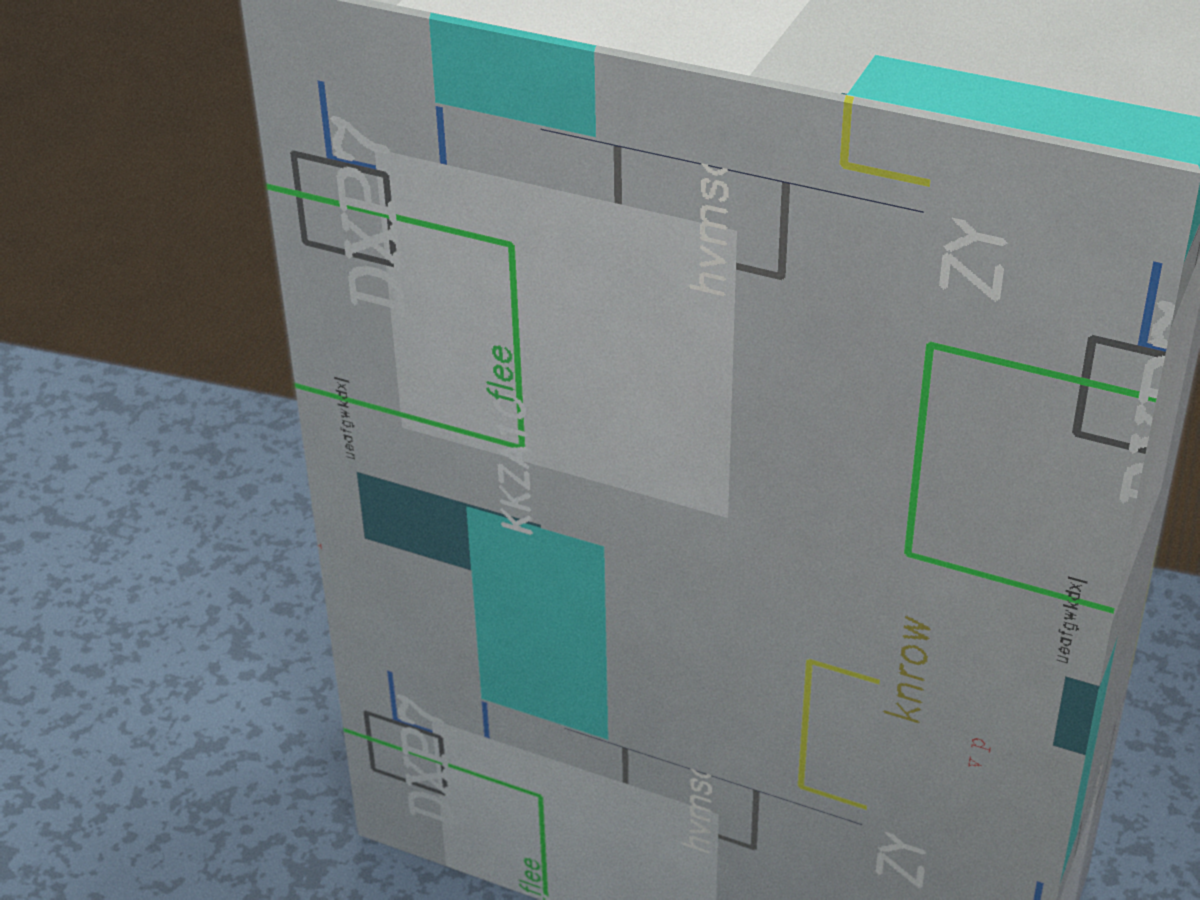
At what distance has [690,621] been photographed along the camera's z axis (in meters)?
0.39

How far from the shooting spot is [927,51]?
0.31 m

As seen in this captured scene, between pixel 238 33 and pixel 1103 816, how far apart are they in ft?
6.89

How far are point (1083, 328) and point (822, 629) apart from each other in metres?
0.09

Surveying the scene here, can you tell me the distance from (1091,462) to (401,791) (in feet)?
0.65

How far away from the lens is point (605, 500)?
0.38m

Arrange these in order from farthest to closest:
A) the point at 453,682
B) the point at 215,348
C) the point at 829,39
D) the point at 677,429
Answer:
the point at 215,348 > the point at 453,682 > the point at 677,429 > the point at 829,39

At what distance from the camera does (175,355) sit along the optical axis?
6.268 ft

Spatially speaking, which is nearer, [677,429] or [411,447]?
[677,429]

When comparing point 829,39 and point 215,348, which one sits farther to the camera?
point 215,348

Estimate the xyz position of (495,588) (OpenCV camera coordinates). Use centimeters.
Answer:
(-2.1, 2.8, 40.4)

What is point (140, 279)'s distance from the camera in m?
2.01

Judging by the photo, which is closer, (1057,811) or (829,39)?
(829,39)

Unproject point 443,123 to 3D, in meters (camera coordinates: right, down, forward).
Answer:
(-0.026, -0.055, 0.339)

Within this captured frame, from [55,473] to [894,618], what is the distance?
12.16 inches

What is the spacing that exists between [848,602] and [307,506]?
24.4 cm

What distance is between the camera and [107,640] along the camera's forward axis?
53.2cm

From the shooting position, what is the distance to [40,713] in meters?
0.51

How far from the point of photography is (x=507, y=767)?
43.7cm

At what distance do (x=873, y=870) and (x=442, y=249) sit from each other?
155 mm

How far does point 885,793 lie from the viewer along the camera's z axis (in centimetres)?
39.1

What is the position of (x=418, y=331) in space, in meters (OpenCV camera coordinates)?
(-0.033, -0.022, 0.370)

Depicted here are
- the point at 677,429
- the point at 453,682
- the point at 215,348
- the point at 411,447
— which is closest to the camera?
the point at 677,429
